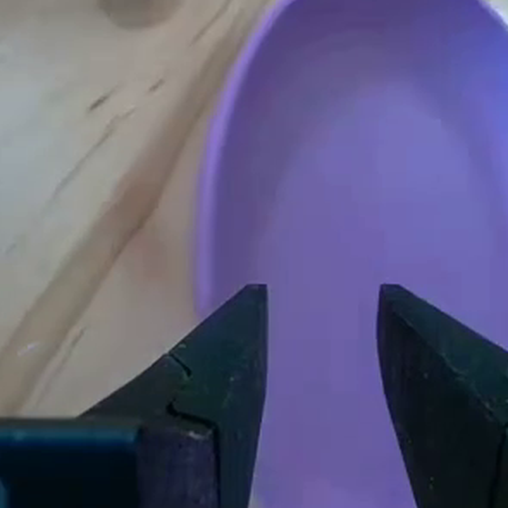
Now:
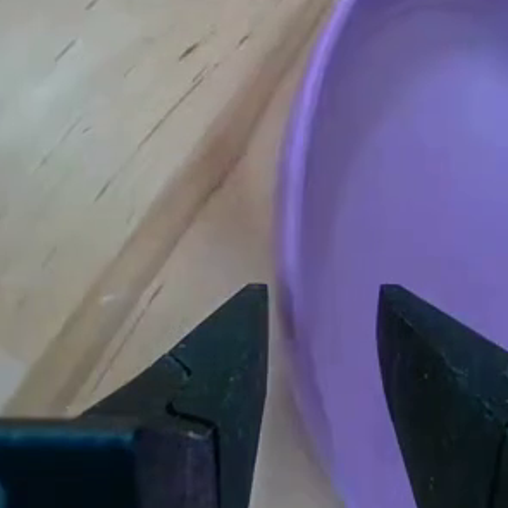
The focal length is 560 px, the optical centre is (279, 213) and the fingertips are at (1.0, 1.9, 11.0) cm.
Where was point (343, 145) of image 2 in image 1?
[259, 183]
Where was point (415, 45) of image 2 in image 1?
[326, 83]
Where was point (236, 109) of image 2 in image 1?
[151, 154]
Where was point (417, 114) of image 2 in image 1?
[332, 148]
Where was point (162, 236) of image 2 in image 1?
[80, 284]
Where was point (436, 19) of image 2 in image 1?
[345, 57]
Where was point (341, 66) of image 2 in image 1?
[253, 105]
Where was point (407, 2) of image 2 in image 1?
[314, 43]
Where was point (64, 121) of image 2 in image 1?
out of view
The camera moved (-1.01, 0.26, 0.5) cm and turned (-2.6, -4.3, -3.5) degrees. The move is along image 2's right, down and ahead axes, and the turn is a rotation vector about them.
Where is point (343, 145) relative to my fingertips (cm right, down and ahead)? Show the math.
In image 1: (259, 183)
Lens distortion: small
Without the rotation = (259, 183) rotated by (2.6, 4.3, 3.5) degrees = (304, 158)
Shift in x = 304 - 343 = -39 px
Pixels from centre = 304 - 279 = 25 px
Depth = (focal length * move right - pixels from centre * move ahead) / shift = (560 * (-1.01) - 25 * 0.5) / (-39) = (-565.6 - 12.5) / (-39) = -578.1 / (-39) = 14.8 cm
Right of the camera = (x - centre x) * depth / focal length = (343 - 279) * 14.8 / 560 = 1.7 cm
Down from the camera = (y - centre y) * depth / focal length = (145 - 213) * 14.8 / 560 = -1.8 cm
Offset = (right, down, depth) - fingertips = (1.7, -1.8, 14.8) - (1.0, 1.9, 11.0) = (0.7, -3.7, 3.8) cm
Would the fingertips close on that exact spot? no
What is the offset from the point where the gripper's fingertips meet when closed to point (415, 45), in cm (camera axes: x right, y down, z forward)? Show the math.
In image 1: (326, 83)
Lens distortion: small
Without the rotation = (326, 83) rotated by (2.6, 4.3, 3.5) degrees = (378, 59)
Shift in x = 378 - 415 = -37 px
Pixels from centre = 378 - 279 = 99 px
Depth = (focal length * move right - pixels from centre * move ahead) / shift = (560 * (-1.01) - 99 * 0.5) / (-37) = (-565.6 - 49.5) / (-37) = -615.1 / (-37) = 16.6 cm
Right of the camera = (x - centre x) * depth / focal length = (415 - 279) * 16.6 / 560 = 4.0 cm
Down from the camera = (y - centre y) * depth / focal length = (45 - 213) * 16.6 / 560 = -5.0 cm
Offset = (right, down, depth) - fingertips = (4.0, -5.0, 16.6) - (1.0, 1.9, 11.0) = (3.0, -6.9, 5.6) cm
Would the fingertips close on that exact spot? no
